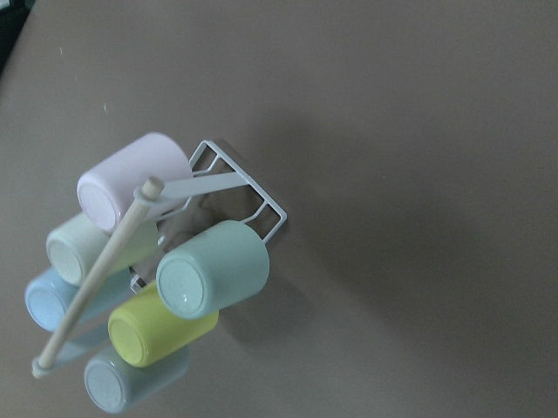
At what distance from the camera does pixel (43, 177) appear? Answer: Roughly 60.0 cm from the viewpoint.
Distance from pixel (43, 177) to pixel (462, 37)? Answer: I'd say 57.6 cm.
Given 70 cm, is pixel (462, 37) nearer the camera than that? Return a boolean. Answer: true
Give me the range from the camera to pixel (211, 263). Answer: 32.2 cm, roughly.
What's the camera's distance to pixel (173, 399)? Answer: It's 56.1 cm away.
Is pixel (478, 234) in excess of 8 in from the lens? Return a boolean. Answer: true
